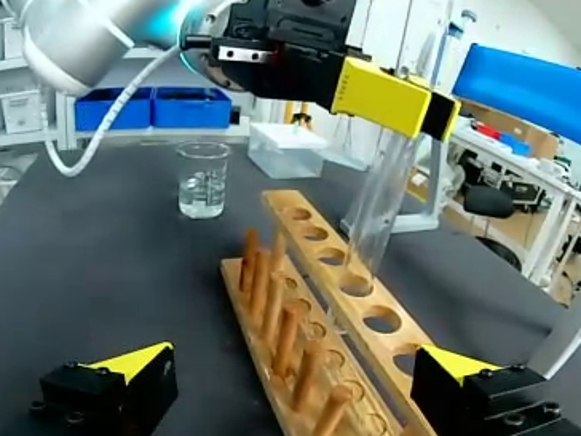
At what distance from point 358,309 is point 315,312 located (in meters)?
0.100

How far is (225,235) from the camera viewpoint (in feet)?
1.260

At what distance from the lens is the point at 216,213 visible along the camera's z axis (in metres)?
0.420

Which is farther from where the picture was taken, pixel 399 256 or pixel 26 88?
pixel 26 88

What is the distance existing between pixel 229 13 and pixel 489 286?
400mm

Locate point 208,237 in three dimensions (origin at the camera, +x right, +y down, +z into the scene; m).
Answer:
(-0.094, 0.021, 0.376)

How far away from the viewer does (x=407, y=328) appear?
0.164 metres

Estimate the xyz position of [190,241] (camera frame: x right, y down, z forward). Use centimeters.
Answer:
(-11.1, 2.6, 36.3)

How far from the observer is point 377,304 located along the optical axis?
0.180m

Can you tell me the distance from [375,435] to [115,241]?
1.037 feet

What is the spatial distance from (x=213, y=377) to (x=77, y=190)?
1.236ft

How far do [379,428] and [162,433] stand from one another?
0.446ft

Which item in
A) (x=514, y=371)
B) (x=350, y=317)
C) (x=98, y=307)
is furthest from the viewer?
(x=98, y=307)

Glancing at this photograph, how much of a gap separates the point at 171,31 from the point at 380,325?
326 mm

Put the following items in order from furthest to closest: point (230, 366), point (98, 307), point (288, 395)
point (98, 307) > point (230, 366) > point (288, 395)

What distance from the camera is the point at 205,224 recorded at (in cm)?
40.0

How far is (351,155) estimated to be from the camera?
0.673 meters

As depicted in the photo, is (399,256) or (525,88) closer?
(525,88)

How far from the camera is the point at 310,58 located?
0.160 meters

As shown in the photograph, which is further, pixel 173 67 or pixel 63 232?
pixel 173 67

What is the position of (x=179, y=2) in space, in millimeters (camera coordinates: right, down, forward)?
(-98, -191, 242)

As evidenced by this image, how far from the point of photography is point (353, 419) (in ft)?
0.596

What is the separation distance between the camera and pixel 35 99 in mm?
1321
